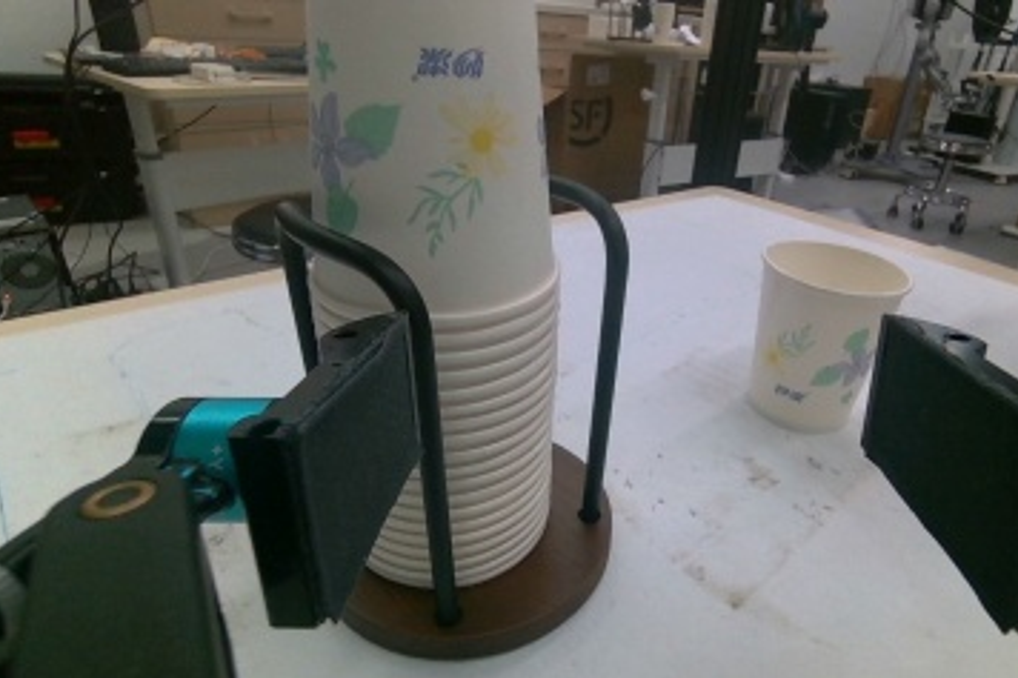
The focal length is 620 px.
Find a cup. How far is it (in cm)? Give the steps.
Location: (799, 390)
Edge pixels: (819, 429), (840, 248)
Span in the image = √((840 − 819)² + (429 − 248)²) = 182 px
Real span ≈ 9.8 cm
Depth = focal length × real span / span in the image = 620 × 9.8 / 182 = 33.4 cm
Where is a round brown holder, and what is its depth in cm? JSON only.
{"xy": [521, 605], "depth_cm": 20.0}
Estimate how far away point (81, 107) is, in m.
2.005
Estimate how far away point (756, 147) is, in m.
2.586
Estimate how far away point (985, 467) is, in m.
0.074
